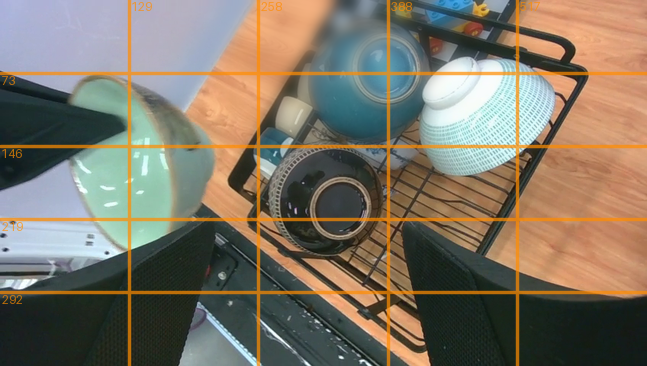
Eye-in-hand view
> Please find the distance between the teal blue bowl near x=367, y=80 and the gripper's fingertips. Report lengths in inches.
6.9
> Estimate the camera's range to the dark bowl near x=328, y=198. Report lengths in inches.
10.7
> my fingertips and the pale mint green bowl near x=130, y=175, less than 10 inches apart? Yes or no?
yes
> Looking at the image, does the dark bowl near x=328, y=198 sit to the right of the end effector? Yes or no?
yes
